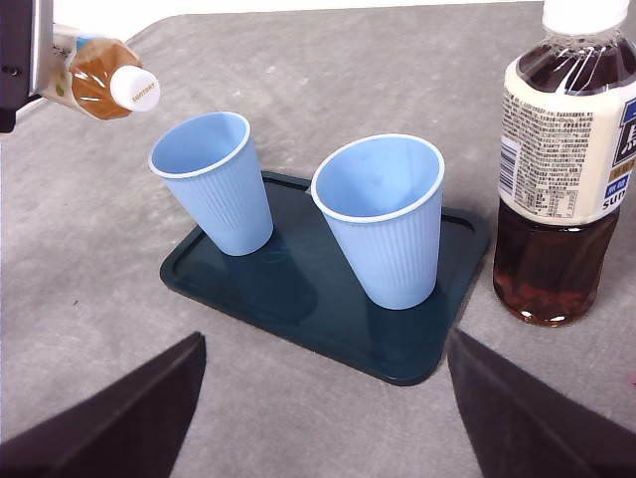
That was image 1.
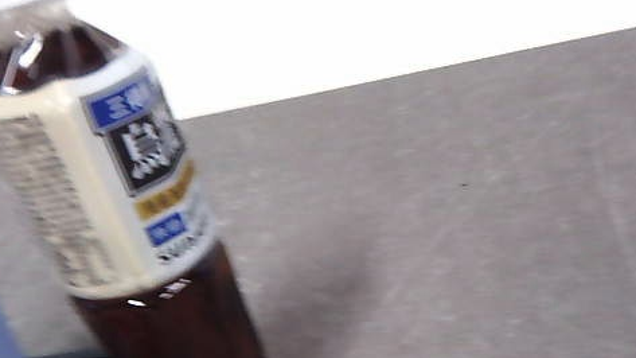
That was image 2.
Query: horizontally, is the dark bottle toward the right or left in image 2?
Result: left
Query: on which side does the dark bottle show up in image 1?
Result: right
